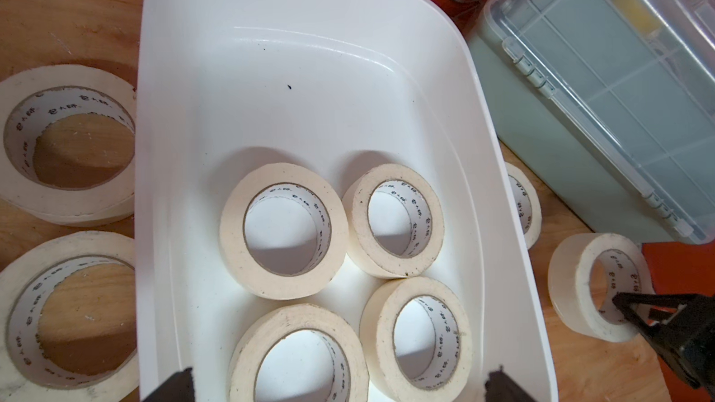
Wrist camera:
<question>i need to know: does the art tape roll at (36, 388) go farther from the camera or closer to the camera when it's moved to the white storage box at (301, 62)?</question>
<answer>farther</answer>
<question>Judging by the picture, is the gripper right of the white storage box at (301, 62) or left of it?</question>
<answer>right</answer>
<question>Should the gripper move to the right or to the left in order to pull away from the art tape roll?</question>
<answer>right</answer>
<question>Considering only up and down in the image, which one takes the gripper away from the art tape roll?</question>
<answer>up</answer>
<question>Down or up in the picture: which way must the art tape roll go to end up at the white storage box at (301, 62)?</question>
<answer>up</answer>
